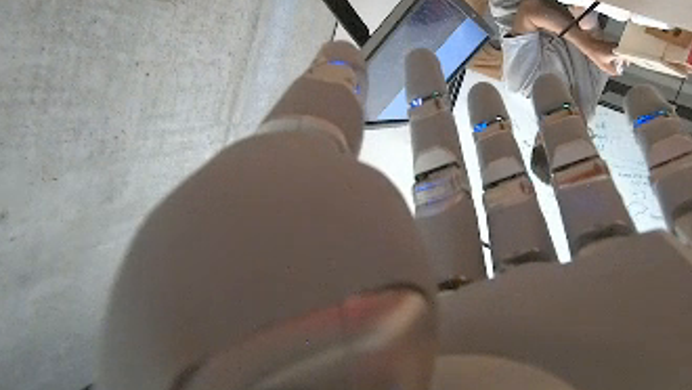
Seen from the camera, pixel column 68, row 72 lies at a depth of 4.2 ft.
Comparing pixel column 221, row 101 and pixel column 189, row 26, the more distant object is pixel column 221, row 101.
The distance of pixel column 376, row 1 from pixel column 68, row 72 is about 5.8 ft.
